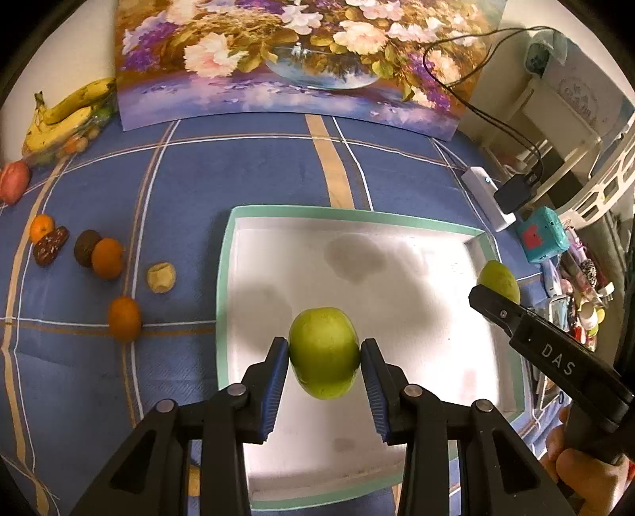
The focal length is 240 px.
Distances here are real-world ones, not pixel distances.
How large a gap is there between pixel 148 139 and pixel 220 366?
0.312 m

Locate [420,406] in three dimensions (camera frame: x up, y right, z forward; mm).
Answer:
(-40, 31, 64)

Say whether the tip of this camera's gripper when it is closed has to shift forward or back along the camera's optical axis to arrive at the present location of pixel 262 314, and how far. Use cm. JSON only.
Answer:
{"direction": "forward", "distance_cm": 5.5}

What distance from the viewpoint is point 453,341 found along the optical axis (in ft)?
0.710

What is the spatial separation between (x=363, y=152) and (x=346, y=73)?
0.135 metres

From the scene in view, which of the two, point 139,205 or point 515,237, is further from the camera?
point 515,237

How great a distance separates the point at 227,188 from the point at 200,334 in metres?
0.144

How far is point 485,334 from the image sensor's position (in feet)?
0.755

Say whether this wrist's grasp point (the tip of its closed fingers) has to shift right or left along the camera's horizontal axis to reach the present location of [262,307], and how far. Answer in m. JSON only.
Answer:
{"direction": "left", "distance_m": 0.046}

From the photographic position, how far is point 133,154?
0.214 metres

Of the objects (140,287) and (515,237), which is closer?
(140,287)

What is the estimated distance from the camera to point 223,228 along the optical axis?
20.5 cm

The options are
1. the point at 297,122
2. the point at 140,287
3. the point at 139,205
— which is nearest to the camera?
the point at 140,287

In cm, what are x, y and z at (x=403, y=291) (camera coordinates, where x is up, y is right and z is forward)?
(-1.2, 7.9, 22.4)

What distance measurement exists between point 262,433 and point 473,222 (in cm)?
36.4

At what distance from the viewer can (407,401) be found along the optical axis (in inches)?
2.70

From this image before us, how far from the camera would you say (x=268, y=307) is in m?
0.189

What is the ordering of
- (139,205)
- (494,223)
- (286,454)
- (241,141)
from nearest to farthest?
(286,454) → (139,205) → (241,141) → (494,223)

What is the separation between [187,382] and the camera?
15.2cm

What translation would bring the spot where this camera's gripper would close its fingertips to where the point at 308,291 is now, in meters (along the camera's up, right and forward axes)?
(0.024, -0.010, 0.071)

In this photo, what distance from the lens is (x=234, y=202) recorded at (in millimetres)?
217

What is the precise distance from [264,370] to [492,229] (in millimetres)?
388

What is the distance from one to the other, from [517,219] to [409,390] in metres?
0.482

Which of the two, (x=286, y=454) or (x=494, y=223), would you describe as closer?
(x=286, y=454)

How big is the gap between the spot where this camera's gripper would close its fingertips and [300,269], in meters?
0.090

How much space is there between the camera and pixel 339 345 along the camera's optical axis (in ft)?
0.363

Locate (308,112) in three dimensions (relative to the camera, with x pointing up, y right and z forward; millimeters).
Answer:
(252, -18, 308)
